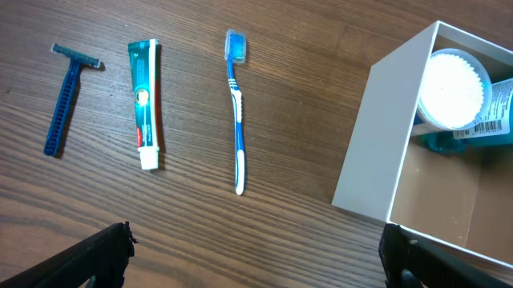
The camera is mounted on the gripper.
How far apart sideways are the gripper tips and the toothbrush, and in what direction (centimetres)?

left: 2.3

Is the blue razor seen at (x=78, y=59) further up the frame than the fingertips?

yes

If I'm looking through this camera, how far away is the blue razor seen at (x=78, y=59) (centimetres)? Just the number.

27.7

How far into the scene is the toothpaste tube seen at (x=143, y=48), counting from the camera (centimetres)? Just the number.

28.6

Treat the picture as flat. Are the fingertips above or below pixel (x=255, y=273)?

above

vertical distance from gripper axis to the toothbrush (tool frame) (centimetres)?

up: 5.2

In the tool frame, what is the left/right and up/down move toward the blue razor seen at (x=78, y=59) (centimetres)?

left: 19.0; up: 3.3

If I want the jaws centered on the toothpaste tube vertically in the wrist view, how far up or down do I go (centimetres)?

up: 4.2

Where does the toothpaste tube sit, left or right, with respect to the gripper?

left

